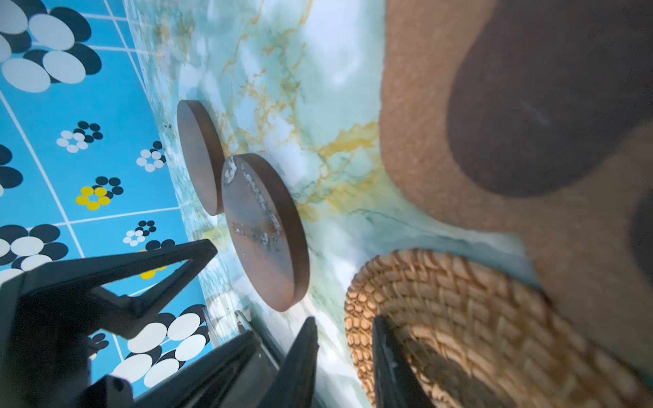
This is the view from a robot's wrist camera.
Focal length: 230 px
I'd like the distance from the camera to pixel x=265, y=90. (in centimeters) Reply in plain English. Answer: Along the camera's viewing axis, pixel x=265, y=90 is 12.4cm out.
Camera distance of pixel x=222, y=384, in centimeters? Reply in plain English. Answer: The estimated depth of pixel x=222, y=384 from the camera is 11.0cm.
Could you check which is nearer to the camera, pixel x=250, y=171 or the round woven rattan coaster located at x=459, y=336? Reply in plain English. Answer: Weighing pixel x=250, y=171 against the round woven rattan coaster located at x=459, y=336 for camera distance, the nearer is the round woven rattan coaster located at x=459, y=336.
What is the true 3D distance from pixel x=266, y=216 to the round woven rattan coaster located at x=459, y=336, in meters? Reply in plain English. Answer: The direct distance between pixel x=266, y=216 and the round woven rattan coaster located at x=459, y=336 works out to 0.110m.
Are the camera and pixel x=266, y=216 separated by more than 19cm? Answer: No.
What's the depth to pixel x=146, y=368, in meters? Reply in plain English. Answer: The z-distance from the camera to pixel x=146, y=368 is 0.616m.
